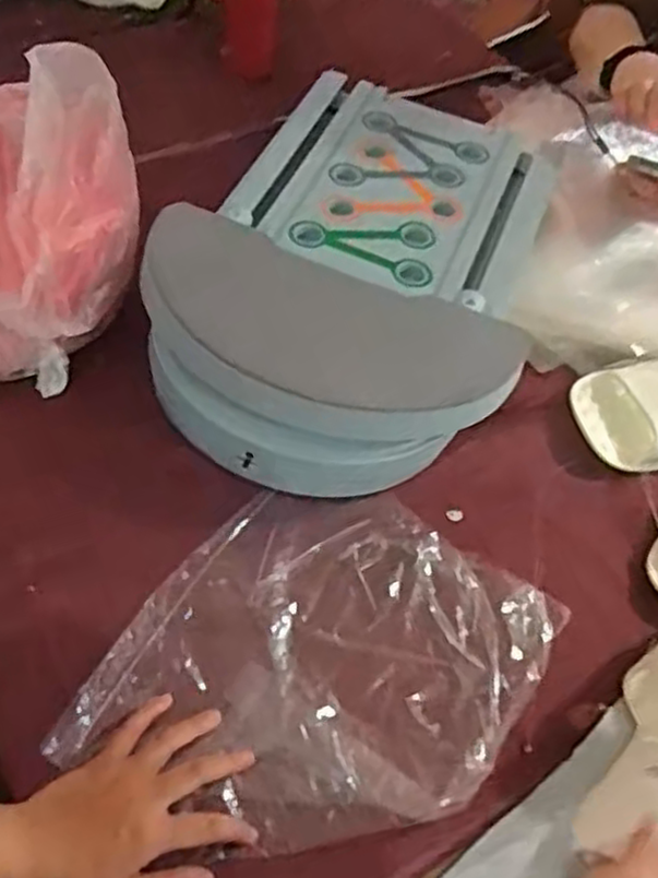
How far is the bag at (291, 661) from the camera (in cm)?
56.5
